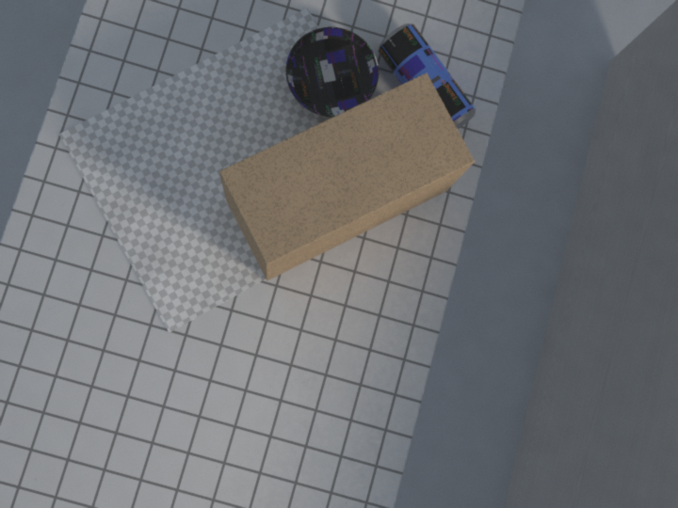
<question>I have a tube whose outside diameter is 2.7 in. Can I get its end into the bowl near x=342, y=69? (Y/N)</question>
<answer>Y</answer>
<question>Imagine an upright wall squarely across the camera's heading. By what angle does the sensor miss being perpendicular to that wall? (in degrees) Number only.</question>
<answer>10</answer>
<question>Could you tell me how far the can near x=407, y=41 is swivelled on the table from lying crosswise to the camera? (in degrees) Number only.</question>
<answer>55</answer>
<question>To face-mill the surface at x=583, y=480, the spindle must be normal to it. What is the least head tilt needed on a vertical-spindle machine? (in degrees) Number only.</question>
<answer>90</answer>
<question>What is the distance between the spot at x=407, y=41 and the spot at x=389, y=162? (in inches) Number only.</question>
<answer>7.7</answer>
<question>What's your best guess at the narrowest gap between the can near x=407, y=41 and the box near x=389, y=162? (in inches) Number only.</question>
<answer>0.5</answer>
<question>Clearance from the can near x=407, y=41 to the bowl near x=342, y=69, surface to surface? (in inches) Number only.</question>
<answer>0.4</answer>
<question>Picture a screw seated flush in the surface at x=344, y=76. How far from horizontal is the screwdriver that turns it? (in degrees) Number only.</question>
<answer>90</answer>
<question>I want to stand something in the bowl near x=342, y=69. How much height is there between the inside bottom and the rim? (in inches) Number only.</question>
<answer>1.0</answer>
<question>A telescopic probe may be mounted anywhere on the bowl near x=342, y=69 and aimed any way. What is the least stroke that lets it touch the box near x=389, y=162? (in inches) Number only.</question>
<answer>0.9</answer>
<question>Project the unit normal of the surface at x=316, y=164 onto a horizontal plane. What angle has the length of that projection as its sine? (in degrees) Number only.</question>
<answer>0</answer>
